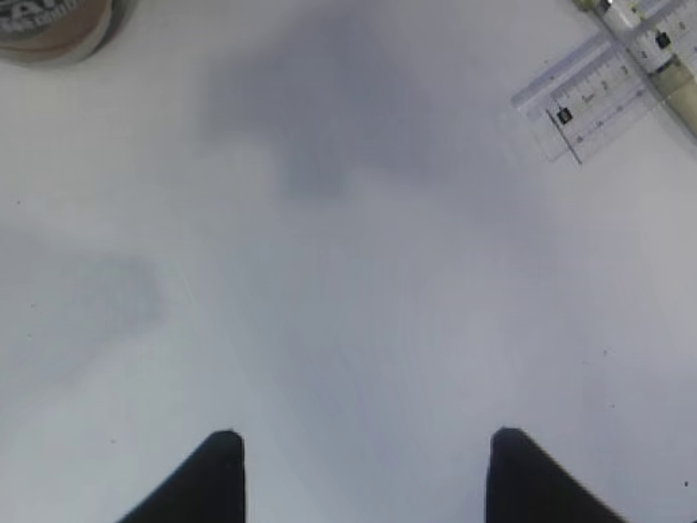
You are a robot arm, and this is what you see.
Are you pointing at the ruler at [588, 100] closely enough that the miss is under 5 centimetres?
Answer: no
how to center the jaws on the bottle at [18, 30]? left or right, up or down, how much
[centimetres] A rough figure will do. Spell it out.
Answer: ten centimetres to the left and eight centimetres up
